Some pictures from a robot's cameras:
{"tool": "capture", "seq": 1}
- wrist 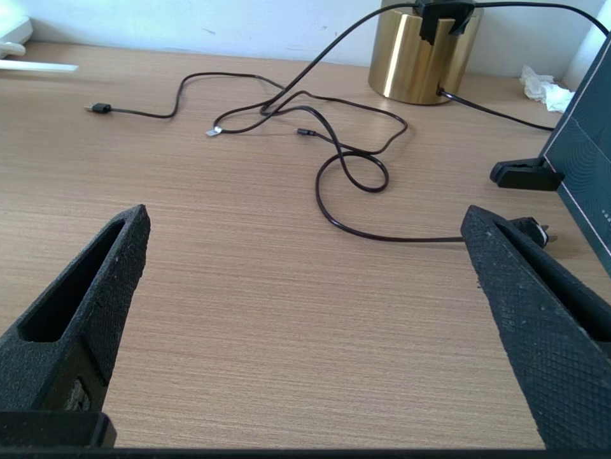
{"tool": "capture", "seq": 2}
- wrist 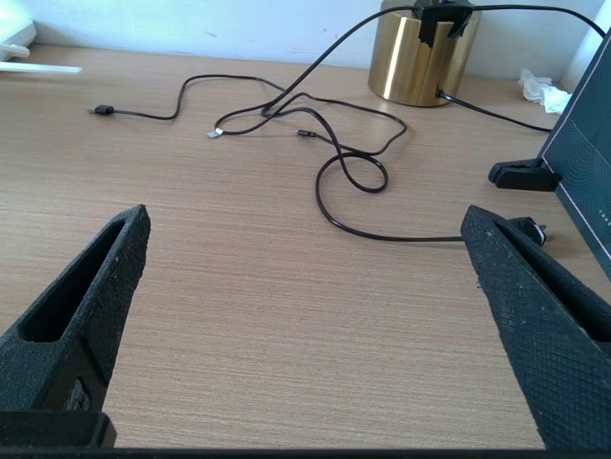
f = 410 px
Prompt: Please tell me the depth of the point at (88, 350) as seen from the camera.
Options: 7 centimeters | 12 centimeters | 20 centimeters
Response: 7 centimeters

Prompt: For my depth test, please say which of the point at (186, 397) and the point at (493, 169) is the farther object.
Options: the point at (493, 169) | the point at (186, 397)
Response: the point at (493, 169)

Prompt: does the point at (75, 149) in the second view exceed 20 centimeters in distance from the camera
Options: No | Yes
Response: Yes

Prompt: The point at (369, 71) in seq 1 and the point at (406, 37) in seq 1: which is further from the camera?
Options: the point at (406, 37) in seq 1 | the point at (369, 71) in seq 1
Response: the point at (369, 71) in seq 1

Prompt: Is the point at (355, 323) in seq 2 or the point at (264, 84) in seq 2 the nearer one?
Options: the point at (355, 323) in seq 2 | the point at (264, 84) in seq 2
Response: the point at (355, 323) in seq 2

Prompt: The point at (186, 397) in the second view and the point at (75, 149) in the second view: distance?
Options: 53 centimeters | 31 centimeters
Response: 31 centimeters

